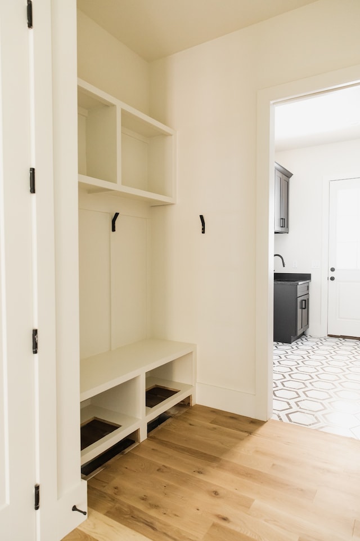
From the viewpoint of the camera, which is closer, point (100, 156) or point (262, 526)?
point (262, 526)

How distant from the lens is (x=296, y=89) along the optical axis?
7.75 ft

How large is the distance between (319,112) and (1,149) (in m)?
3.75

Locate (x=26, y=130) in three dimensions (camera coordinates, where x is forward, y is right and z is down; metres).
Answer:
(1.34, -0.57, -0.51)

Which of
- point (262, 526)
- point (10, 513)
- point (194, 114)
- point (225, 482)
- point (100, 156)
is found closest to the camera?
point (10, 513)

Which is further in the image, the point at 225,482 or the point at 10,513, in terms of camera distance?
the point at 225,482

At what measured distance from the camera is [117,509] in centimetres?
165

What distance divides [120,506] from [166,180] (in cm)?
219

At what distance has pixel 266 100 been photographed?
8.13ft

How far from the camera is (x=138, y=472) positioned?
1.93m

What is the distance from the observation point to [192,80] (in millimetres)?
2809

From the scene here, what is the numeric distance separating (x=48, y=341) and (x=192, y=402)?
1689 millimetres

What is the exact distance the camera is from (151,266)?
10.1 feet

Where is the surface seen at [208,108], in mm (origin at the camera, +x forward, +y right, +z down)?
(2746, 214, -1216)

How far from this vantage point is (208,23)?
2.50 metres

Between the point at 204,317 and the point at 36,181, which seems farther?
the point at 204,317

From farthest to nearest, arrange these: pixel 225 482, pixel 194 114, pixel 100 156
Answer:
pixel 194 114 → pixel 100 156 → pixel 225 482

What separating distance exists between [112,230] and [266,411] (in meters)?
1.67

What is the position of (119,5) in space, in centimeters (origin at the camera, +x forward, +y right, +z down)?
(231, -38, -167)

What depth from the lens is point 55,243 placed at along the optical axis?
1.48 metres

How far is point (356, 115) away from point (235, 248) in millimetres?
2717

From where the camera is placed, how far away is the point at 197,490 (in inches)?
70.2

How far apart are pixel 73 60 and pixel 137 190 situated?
1.00 metres
